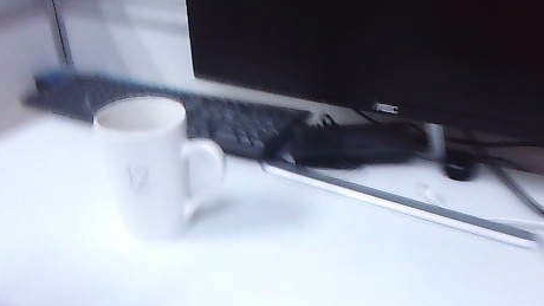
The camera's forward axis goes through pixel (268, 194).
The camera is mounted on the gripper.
(1) Determine the 3D coordinates of the cup in the camera frame, defined as x right, y down, z forward, and express them in inches.
Solution: (-4.7, -1.8, 18.7)
